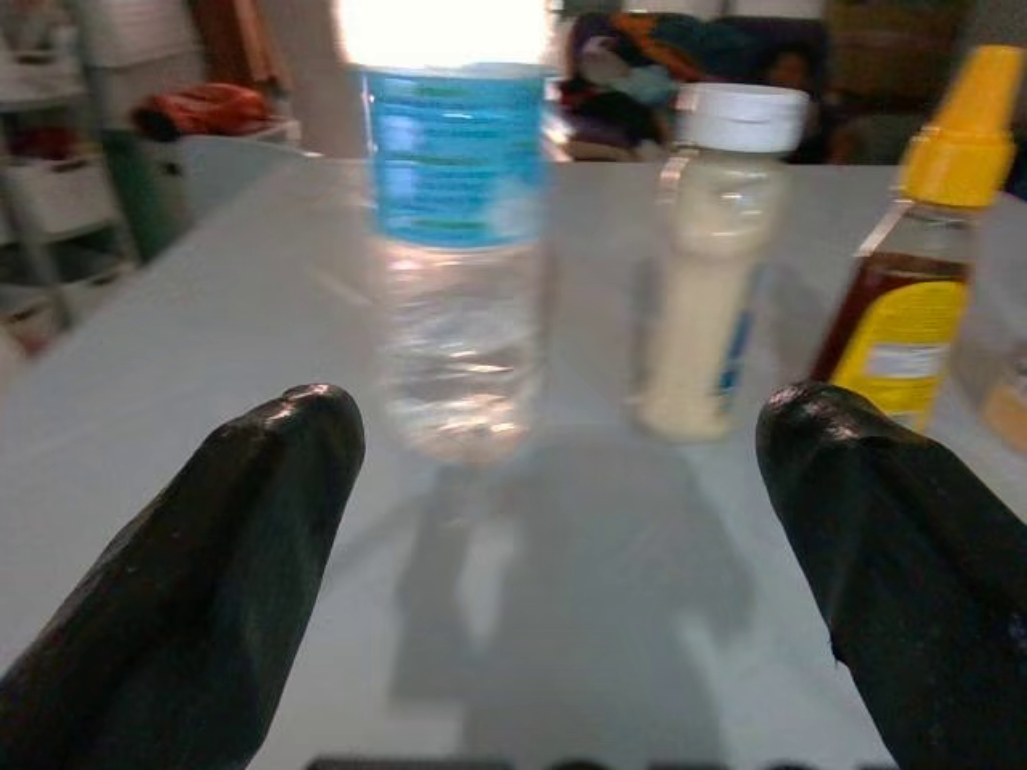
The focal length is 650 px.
From one end to the other, the white cap is roughly 43 mm.
The white cap measures 21 mm across.
The camera sees the white cap at a depth of 218 mm.
